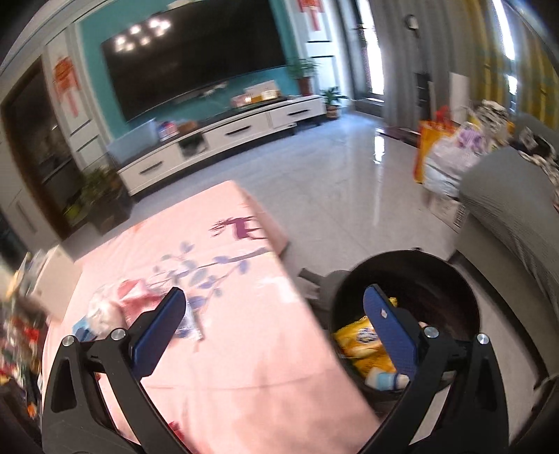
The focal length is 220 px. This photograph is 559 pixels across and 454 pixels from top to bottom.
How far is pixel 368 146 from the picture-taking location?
4.918 feet

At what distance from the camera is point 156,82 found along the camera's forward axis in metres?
1.358

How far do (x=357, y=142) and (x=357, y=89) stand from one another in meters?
1.221

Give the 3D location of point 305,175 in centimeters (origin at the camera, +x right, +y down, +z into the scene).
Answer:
(17.7, -32.6, 132.6)

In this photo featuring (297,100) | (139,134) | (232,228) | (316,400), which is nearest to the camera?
(316,400)

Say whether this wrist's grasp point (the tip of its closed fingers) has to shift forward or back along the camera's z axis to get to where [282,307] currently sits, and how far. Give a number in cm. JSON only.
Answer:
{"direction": "forward", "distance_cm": 14.5}

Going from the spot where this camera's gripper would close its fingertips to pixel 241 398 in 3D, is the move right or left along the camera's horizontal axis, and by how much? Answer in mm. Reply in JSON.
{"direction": "left", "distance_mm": 42}

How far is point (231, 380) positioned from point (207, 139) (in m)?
1.806

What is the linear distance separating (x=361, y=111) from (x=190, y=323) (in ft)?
9.075

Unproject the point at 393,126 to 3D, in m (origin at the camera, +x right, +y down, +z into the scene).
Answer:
(1.141, -0.979, 1.715)

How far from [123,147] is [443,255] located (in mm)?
2309

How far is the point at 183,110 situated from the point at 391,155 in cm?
180.5

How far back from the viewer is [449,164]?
0.627 m

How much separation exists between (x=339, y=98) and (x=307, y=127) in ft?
2.104

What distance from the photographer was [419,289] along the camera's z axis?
0.929 ft

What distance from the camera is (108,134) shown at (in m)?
1.434

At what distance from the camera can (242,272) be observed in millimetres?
334

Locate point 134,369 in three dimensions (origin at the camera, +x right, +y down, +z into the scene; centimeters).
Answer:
(-5.0, 5.0, 5.0)

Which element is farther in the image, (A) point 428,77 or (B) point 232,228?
(A) point 428,77

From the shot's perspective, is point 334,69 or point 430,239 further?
point 334,69

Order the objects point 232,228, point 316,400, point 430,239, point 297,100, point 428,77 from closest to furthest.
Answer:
1. point 316,400
2. point 232,228
3. point 430,239
4. point 428,77
5. point 297,100

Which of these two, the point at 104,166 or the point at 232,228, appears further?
the point at 104,166

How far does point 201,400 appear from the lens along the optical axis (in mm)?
188

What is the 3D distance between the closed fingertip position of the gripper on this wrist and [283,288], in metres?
0.175

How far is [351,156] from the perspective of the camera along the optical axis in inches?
55.28

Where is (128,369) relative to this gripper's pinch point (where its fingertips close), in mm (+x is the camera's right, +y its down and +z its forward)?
(-48, 8, -85)

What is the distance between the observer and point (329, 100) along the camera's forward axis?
2.018 metres
